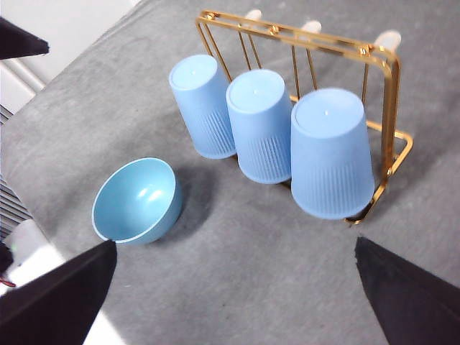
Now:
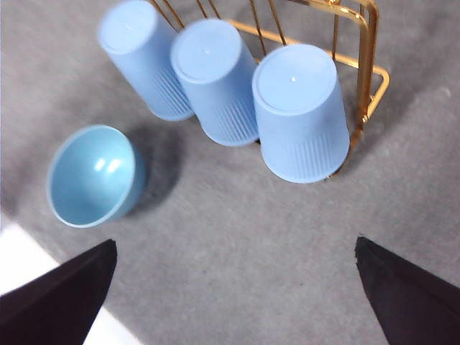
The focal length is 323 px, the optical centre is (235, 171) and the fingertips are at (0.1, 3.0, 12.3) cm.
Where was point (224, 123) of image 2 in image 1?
[261, 158]
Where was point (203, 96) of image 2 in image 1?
[247, 126]
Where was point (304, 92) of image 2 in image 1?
[335, 121]
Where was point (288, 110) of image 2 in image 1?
[320, 134]
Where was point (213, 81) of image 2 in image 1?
[258, 113]
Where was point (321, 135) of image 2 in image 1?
[348, 164]
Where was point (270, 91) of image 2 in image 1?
[306, 120]
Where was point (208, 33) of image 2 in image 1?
[257, 78]
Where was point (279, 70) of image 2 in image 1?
[315, 105]
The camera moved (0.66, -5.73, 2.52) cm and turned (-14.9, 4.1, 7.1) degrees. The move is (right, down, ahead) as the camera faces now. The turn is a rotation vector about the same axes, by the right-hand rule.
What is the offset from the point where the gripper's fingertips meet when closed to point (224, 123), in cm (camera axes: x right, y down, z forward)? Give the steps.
Same point in image 1: (261, 158)
Lens distortion: small
Corrected for the turn = (261, 158) rotated by (14.9, -4.1, -7.1) degrees = (231, 69)
Disparity in y = 69 − 123 = -54 px
Pixels from centre = 69 − 171 = -102 px
Depth = (focal length × move down − pixels from centre × move ahead) ÷ disparity = (323 × (-5.73) − (-102) × 2.52) ÷ (-54) = (-1850.79 − (-257.04)) ÷ (-54) = -1593.75 ÷ (-54) = 29.5 cm
Right of the camera = (x − centre x) × depth ÷ focal length = (224 − 235) × 29.5 ÷ 323 = -1.0 cm
Down from the camera = (y − centre y) × depth ÷ focal length = (123 − 171) × 29.5 ÷ 323 = -4.4 cm
From the fingertips = (right, down, depth) − fingertips = (-1.0, -4.4, 29.5) − (0.1, 3.0, 12.3) = (-1.1, -7.4, 17.2) cm
Is that point where the fingertips would close? no
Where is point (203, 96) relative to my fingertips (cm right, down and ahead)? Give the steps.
Same point in image 1: (247, 126)
Lens distortion: small
Corrected for the turn = (247, 126) rotated by (14.9, -4.1, -7.1) degrees = (212, 35)
Disparity in y = 35 − 96 = -61 px
Pixels from centre = 35 − 171 = -136 px
Depth = (focal length × move down − pixels from centre × move ahead) ÷ disparity = (323 × (-5.73) − (-136) × 2.52) ÷ (-61) = (-1850.79 − (-342.72)) ÷ (-61) = -1508.07 ÷ (-61) = 24.7 cm
Right of the camera = (x − centre x) × depth ÷ focal length = (203 − 235) × 24.7 ÷ 323 = -2.4 cm
Down from the camera = (y − centre y) × depth ÷ focal length = (96 − 171) × 24.7 ÷ 323 = -5.7 cm
From the fingertips = (right, down, depth) − fingertips = (-2.4, -5.7, 24.7) − (0.1, 3.0, 12.3) = (-2.5, -8.7, 12.4) cm
Is that point where the fingertips would close? no
